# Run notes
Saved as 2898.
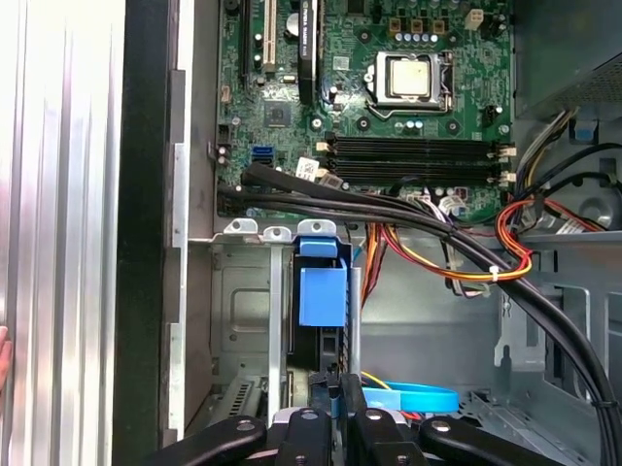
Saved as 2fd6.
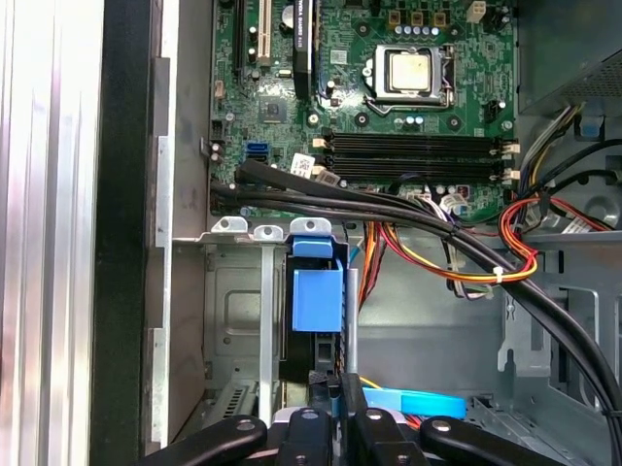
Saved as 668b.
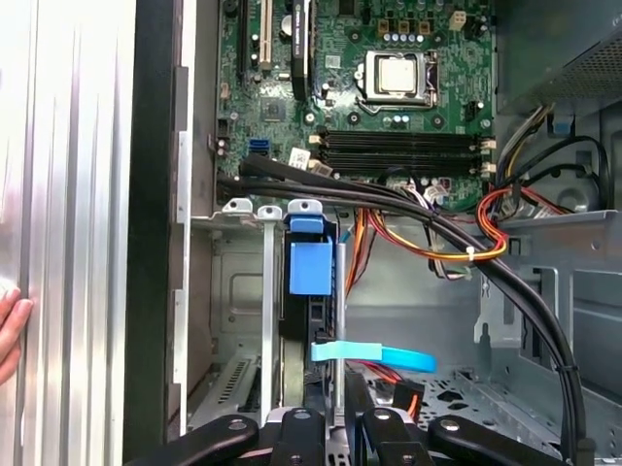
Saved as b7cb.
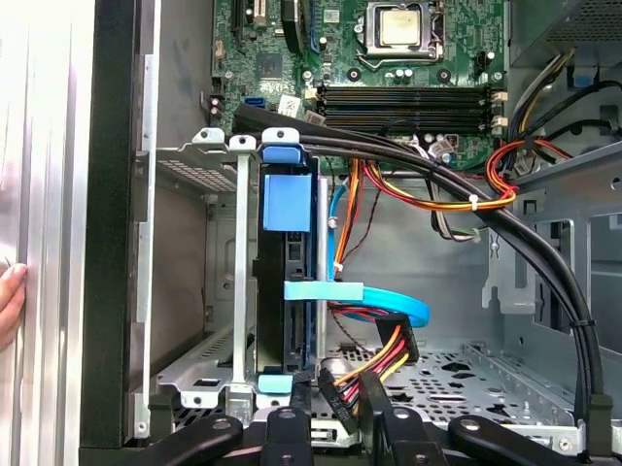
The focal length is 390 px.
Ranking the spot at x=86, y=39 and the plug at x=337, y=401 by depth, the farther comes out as the spot at x=86, y=39.
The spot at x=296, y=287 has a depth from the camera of 0.167 m.
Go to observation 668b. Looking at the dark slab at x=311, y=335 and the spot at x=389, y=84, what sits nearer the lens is the dark slab at x=311, y=335.
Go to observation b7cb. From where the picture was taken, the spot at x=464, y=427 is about 0.107 m away.
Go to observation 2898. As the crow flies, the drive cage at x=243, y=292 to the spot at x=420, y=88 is 0.224 m.
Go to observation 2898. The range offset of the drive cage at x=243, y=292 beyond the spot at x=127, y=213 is 0.168 m.
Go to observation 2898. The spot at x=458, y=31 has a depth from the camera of 0.323 m.
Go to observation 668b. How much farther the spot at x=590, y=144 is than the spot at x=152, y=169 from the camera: 0.176 m.
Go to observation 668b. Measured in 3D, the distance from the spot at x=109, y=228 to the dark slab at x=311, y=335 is 0.245 m.
